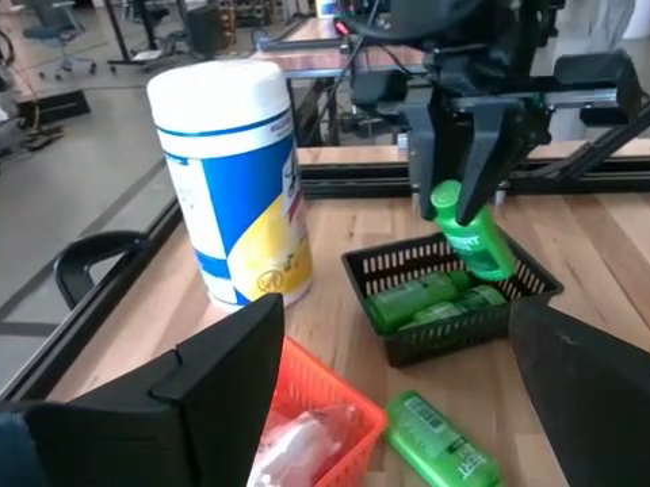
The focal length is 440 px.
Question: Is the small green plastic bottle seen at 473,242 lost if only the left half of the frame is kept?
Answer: Yes

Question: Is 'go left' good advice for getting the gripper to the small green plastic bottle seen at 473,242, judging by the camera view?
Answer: No

